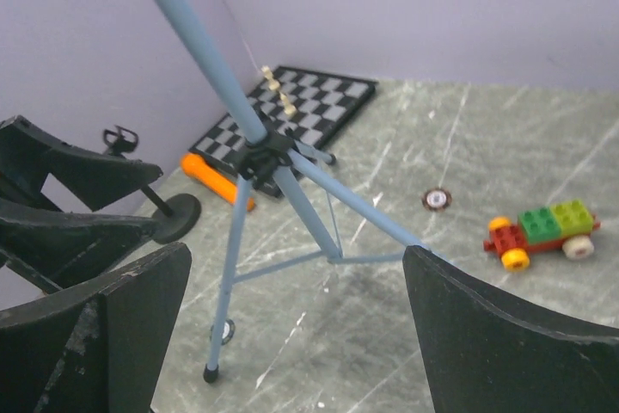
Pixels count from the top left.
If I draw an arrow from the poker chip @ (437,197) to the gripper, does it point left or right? left
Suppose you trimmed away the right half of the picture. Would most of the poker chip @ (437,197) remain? no
